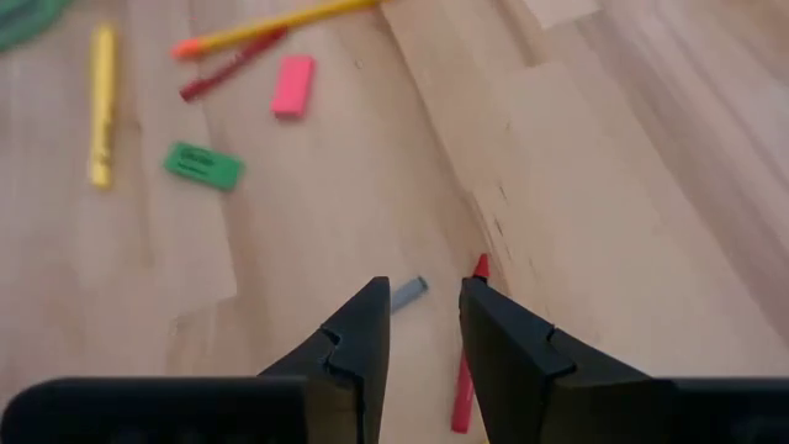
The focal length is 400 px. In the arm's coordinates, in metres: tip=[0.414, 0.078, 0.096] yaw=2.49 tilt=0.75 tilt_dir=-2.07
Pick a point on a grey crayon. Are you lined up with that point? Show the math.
Grey crayon: at (409, 292)
Where the gripper would land, going straight down: (438, 336)
Offset right in the image ≈ -0.013 m
Offset up in the image ≈ 0.022 m
Image right, in the arm's axes = (cos(yaw), sin(yaw)) = (cos(2.49), sin(2.49)) = (-0.795, 0.606)
Image up, in the arm's axes = (-sin(yaw), cos(yaw)) = (-0.606, -0.795)
Move = offset right × image right + offset up × image up = -0.013 × (-0.795, 0.606) + 0.022 × (-0.606, -0.795) = (-0.003, -0.025) m
New position = tip + move = (0.414, 0.078) + (-0.003, -0.025) = (0.411, 0.053) m
Length of the move = √((-0.003)² + (-0.025)²) = 0.025 m
Lined up (within 0.02 m)? 0.025 ≥ 0.02, so no
